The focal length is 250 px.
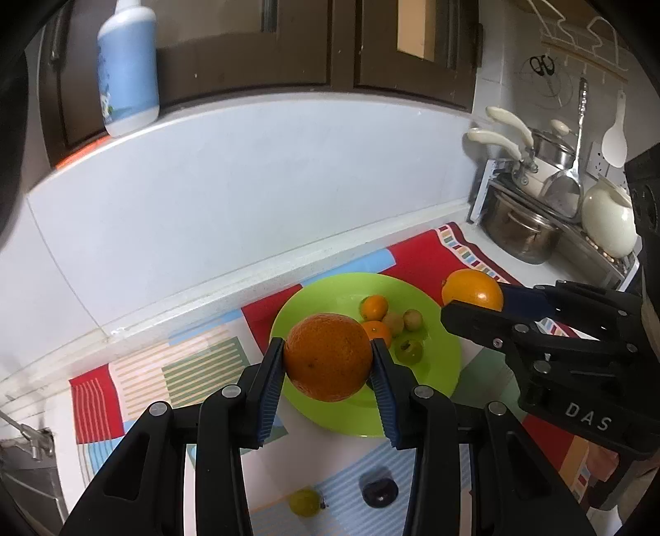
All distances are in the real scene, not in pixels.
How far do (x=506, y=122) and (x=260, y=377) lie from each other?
50.1 cm

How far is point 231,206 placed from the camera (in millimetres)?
239

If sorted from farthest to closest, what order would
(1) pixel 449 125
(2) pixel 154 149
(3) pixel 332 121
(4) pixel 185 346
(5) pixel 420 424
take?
1. (1) pixel 449 125
2. (4) pixel 185 346
3. (3) pixel 332 121
4. (2) pixel 154 149
5. (5) pixel 420 424

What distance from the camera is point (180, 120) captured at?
0.16 meters

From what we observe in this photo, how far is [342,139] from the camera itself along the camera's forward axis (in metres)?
0.26

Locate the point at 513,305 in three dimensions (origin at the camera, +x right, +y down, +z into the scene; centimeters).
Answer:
(10.9, 1.5, 11.8)

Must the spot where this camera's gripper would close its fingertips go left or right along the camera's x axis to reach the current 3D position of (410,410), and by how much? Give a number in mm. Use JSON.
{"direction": "right", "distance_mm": 27}

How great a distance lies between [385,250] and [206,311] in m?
0.28

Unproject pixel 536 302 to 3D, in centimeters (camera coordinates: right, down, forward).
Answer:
(11.7, 1.3, 10.6)

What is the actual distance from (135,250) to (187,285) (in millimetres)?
77

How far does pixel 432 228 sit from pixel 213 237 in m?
0.38

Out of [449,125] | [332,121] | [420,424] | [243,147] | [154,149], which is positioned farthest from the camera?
[449,125]

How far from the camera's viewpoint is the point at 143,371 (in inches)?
9.13

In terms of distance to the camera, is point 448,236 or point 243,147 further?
point 448,236

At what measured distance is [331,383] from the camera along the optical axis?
91 millimetres

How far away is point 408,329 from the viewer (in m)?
0.29

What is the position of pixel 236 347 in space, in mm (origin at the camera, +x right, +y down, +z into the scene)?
(-106, 79, 276)

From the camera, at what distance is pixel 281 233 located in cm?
29.6

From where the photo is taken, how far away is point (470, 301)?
0.12m

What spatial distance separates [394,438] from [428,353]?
0.23 metres

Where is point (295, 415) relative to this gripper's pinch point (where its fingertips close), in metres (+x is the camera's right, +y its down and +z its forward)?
(-0.031, 0.099, 0.093)

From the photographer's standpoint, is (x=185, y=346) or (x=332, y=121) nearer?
(x=332, y=121)

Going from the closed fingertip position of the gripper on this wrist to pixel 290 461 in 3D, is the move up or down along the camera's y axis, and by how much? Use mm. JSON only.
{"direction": "down", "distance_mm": 133}

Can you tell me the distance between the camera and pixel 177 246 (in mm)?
228

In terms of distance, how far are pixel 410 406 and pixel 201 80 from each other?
323 millimetres

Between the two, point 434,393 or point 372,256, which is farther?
point 372,256

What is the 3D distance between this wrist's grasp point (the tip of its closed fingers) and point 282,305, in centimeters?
19.2
